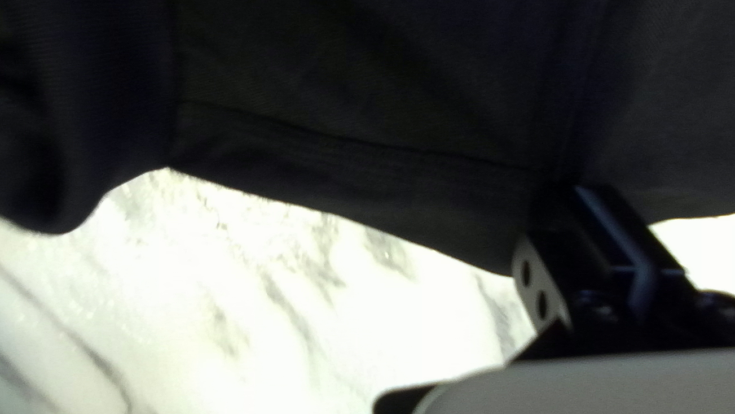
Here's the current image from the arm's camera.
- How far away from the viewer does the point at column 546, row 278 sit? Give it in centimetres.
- approx. 12.8 centimeters
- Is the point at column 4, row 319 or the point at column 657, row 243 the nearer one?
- the point at column 657, row 243
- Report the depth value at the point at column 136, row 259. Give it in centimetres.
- approx. 25.2 centimeters
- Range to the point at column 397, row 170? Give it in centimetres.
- approx. 18.0 centimeters
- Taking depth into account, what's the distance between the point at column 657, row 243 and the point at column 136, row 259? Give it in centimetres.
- approx. 20.1 centimeters
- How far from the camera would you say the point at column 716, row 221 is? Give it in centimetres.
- approx. 22.5 centimeters
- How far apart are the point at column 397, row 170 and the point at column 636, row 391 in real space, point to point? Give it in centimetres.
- approx. 11.3 centimeters
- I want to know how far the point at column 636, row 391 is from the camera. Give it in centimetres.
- approx. 7.5 centimeters
